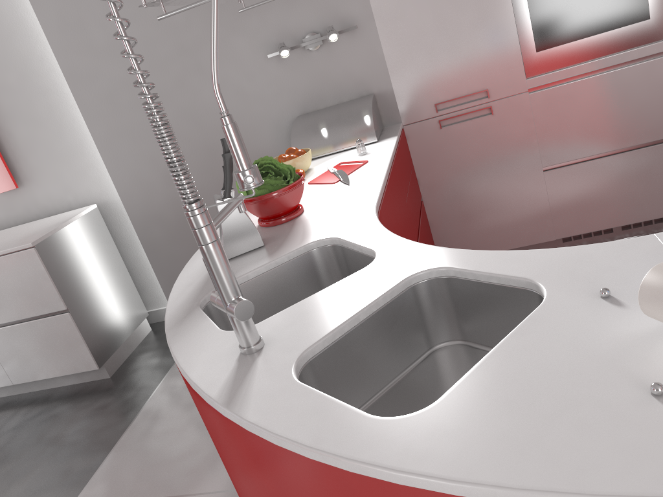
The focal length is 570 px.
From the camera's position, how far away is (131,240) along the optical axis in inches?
143

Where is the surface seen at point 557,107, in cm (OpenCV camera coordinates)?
(105, -66, 267)

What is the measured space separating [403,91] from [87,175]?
1991 millimetres

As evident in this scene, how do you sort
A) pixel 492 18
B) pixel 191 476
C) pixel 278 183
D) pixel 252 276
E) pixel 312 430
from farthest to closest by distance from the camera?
pixel 492 18 → pixel 191 476 → pixel 278 183 → pixel 252 276 → pixel 312 430

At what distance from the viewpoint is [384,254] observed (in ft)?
4.45

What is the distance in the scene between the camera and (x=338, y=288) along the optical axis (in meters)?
1.26

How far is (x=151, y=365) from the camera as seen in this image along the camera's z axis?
325 cm

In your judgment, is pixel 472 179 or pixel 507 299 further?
pixel 472 179

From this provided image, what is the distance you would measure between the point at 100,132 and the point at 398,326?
2.52m

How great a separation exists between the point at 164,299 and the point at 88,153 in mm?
1023

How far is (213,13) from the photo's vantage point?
0.88 m

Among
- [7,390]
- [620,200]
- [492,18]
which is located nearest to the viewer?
[492,18]

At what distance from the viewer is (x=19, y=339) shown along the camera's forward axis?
3207 millimetres

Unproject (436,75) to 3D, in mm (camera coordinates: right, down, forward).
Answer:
(497, -818, 2711)

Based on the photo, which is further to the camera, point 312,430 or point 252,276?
point 252,276

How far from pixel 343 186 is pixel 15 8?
2.36 meters

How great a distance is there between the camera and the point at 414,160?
289 cm

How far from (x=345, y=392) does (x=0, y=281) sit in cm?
265

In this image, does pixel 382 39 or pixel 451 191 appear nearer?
pixel 382 39

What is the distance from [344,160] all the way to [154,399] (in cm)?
154

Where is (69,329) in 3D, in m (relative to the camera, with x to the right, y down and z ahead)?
(-1.42, 0.44, 3.11)

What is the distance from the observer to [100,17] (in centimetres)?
288

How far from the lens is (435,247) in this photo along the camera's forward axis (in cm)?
130
